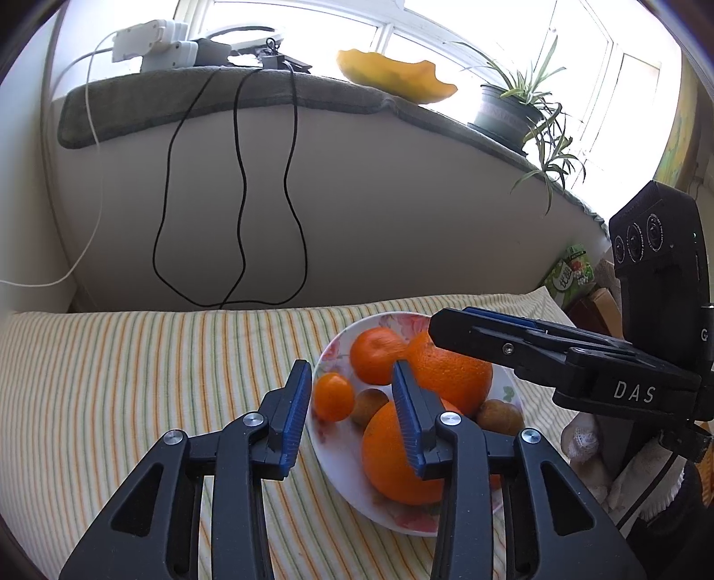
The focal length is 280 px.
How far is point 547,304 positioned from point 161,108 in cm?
60.6

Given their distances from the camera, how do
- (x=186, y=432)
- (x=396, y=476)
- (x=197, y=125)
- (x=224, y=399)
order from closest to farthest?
1. (x=396, y=476)
2. (x=186, y=432)
3. (x=224, y=399)
4. (x=197, y=125)

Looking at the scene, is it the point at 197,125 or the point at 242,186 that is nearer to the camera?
the point at 197,125

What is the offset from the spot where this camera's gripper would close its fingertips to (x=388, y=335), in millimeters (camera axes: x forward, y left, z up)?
(47, -24, 9)

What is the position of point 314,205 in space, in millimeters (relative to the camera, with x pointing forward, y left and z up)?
(349, 49, 121)

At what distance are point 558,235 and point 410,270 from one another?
1.564 feet

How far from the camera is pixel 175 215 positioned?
0.270m

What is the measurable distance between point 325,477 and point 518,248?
635mm

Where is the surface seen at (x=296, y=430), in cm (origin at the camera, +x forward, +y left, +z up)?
(8.1, 1.8, -4.4)

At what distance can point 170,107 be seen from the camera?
190mm

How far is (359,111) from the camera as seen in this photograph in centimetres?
27.0

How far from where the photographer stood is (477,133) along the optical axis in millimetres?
333

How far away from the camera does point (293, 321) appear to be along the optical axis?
0.230m

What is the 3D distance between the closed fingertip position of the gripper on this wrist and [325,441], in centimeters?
5.1

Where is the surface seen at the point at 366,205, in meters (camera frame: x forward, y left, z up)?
(0.374, -0.021, 0.130)

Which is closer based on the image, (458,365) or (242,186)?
(458,365)

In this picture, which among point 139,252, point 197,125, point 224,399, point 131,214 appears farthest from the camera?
point 139,252

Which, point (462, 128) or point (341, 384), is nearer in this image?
point (341, 384)

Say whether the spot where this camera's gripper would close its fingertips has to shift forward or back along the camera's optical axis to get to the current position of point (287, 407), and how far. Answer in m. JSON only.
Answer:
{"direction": "back", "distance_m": 0.045}

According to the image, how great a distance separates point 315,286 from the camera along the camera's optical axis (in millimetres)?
464

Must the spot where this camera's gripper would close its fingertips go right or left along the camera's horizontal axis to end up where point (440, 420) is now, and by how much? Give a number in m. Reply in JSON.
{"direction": "right", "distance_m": 0.027}

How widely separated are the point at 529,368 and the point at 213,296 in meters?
0.407

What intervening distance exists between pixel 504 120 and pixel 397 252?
34.0 centimetres

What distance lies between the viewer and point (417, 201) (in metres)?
0.395

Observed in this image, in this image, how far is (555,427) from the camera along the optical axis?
0.211 metres

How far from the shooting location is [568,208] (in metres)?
0.510

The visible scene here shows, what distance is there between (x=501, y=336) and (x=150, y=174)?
0.354 metres
